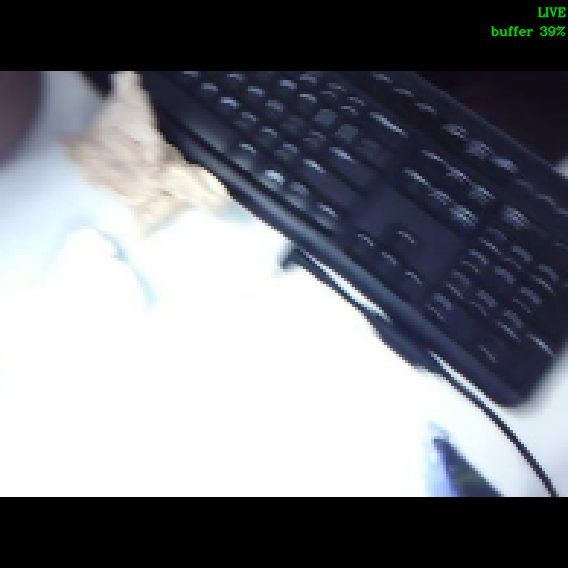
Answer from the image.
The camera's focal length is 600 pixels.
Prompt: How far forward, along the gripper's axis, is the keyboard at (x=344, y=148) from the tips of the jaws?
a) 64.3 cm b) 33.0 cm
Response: b

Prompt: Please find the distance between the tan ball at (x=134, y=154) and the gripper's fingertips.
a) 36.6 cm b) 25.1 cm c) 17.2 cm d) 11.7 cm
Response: a

